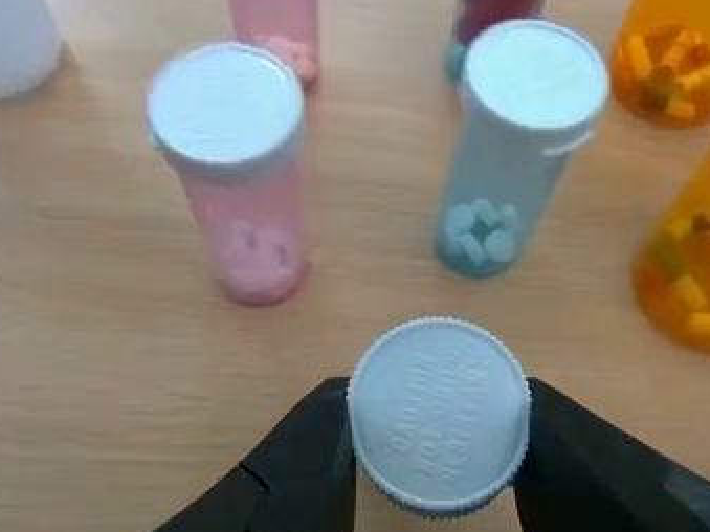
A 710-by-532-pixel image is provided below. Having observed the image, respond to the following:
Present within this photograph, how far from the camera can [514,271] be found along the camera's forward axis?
0.17 meters

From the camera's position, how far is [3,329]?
165mm

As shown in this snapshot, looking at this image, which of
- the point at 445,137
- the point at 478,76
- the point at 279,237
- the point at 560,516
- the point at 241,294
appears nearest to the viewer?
the point at 560,516

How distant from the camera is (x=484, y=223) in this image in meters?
0.15

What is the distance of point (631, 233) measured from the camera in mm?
180

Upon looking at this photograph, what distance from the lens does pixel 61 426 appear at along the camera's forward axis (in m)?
0.15

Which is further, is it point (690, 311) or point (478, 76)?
point (690, 311)

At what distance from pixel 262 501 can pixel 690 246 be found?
0.12m

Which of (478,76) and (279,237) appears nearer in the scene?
(478,76)

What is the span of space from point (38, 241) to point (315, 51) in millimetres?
89

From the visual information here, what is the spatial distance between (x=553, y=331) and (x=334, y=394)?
86mm

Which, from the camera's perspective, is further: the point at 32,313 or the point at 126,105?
the point at 126,105

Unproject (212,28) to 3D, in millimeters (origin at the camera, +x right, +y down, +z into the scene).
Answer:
(-43, -71, 211)

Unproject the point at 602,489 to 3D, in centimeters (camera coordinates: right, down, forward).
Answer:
(2.5, 2.3, 6.8)

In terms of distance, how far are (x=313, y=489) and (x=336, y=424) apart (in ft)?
0.06

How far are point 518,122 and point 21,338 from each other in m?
0.12

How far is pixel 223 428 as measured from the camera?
15.5 cm

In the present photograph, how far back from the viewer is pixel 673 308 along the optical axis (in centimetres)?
16.0

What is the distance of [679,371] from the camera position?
0.532 ft

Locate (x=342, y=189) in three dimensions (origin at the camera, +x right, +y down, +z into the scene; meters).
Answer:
(-0.003, -0.020, 0.185)

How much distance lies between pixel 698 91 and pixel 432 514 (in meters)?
0.15

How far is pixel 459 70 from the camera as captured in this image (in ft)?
0.66

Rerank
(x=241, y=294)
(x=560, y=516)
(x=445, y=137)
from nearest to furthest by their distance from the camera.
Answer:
1. (x=560, y=516)
2. (x=241, y=294)
3. (x=445, y=137)
